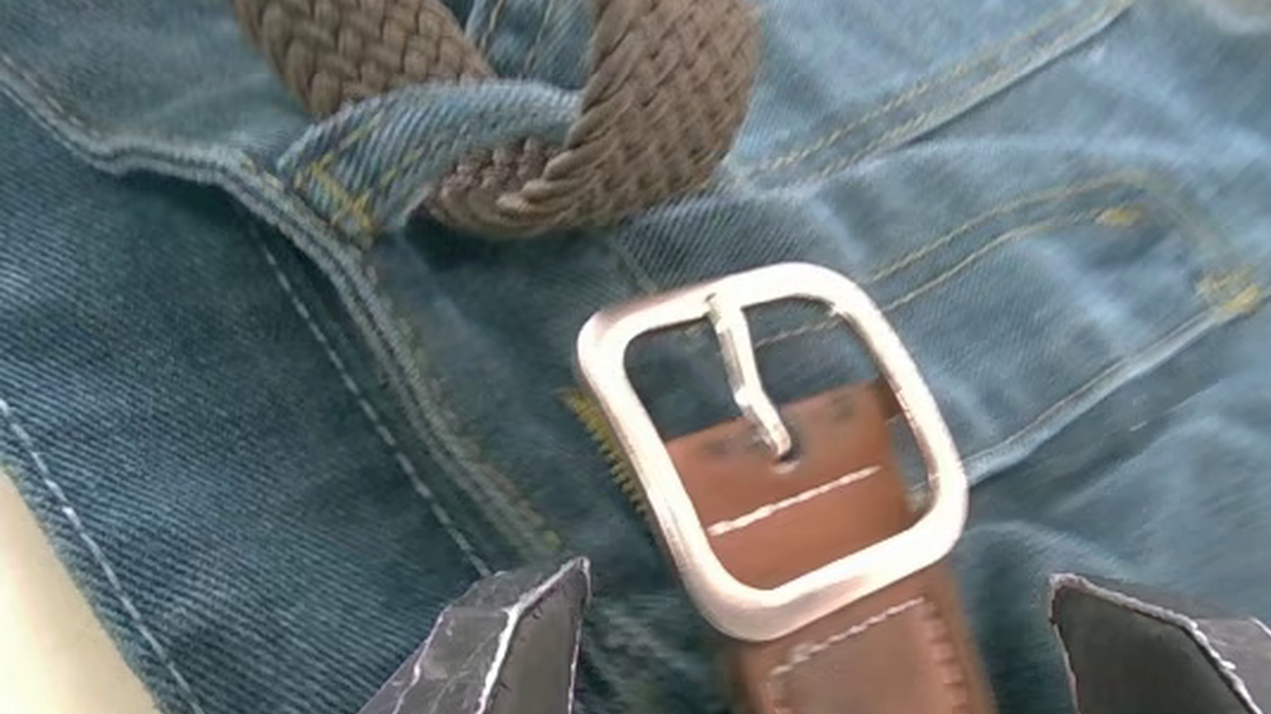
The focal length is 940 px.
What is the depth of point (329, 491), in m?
0.119
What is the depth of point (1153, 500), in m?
0.161
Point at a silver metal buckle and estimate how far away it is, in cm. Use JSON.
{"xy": [748, 612], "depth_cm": 11.0}
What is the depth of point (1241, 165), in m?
0.221
